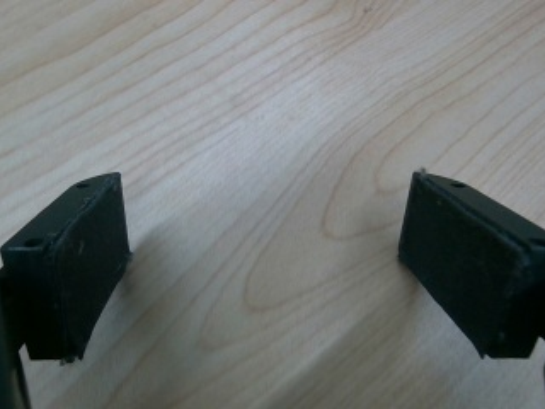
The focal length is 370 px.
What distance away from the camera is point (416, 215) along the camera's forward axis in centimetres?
9.9

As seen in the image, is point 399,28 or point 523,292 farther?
point 399,28

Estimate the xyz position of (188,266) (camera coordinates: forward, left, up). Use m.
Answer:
(0.118, 0.028, -0.020)

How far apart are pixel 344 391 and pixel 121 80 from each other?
0.446 feet

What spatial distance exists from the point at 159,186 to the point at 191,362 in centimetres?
6.0

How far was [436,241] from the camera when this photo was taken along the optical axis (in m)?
0.093

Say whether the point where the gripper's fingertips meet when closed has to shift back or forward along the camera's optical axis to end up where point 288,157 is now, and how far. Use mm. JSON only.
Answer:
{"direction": "forward", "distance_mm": 23}

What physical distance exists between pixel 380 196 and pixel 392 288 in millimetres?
31

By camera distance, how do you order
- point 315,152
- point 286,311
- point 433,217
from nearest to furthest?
1. point 433,217
2. point 286,311
3. point 315,152

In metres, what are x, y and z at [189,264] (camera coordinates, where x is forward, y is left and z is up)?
(0.118, 0.027, -0.020)

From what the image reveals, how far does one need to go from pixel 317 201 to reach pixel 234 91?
0.055 metres

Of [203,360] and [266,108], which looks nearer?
[203,360]

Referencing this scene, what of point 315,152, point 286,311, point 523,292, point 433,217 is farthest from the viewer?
point 315,152

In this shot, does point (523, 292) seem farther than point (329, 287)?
No

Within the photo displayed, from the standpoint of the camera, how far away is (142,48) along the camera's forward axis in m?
0.150

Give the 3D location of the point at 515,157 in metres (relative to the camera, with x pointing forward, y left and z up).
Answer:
(0.138, -0.085, 0.017)

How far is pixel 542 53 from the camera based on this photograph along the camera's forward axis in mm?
155

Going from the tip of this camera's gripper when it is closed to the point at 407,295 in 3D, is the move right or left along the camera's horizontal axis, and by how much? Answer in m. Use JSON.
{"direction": "right", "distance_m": 0.042}

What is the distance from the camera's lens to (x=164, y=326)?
0.111 meters

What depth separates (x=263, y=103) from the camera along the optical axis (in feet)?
0.469

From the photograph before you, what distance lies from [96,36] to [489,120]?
15.9 centimetres

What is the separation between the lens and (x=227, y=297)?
115 mm

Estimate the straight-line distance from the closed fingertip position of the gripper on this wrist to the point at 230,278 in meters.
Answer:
0.026

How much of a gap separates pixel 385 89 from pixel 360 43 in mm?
23

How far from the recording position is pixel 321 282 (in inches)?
4.66

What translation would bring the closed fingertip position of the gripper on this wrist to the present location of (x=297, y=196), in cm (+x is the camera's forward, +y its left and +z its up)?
(1.7, -0.9, 0.5)

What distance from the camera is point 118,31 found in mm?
150
